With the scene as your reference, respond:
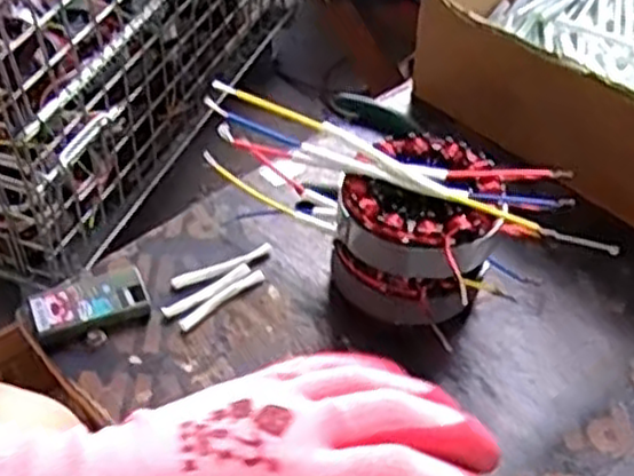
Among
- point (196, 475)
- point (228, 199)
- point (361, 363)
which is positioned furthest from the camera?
point (228, 199)

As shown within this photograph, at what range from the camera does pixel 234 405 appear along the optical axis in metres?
0.289

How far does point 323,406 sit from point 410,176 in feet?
0.639

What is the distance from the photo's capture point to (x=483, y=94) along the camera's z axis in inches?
23.05

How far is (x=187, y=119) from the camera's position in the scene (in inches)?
51.02

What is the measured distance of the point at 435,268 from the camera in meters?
0.438

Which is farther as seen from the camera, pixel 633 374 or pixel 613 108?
pixel 613 108

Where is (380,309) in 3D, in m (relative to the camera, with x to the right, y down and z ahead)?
(0.035, 0.040, 0.468)

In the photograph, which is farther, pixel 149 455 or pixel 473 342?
pixel 473 342

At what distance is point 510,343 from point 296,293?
0.125m

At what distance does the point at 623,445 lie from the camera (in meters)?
0.436

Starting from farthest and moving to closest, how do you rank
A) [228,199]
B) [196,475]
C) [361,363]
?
1. [228,199]
2. [361,363]
3. [196,475]

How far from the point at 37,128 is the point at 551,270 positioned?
2.114 ft

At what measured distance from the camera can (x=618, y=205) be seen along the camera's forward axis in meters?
0.540

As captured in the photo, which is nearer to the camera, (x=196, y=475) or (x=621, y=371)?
(x=196, y=475)

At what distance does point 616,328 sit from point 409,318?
0.122 meters

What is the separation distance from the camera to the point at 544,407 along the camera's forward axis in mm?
450

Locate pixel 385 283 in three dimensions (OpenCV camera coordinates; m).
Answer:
(0.036, 0.025, 0.457)

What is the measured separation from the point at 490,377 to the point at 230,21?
40.17 inches

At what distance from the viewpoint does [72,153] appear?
1008 mm

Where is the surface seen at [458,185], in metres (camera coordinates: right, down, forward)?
(0.074, -0.027, 0.457)

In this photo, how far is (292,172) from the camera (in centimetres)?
58.0

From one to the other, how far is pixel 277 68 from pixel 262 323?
4.160 ft
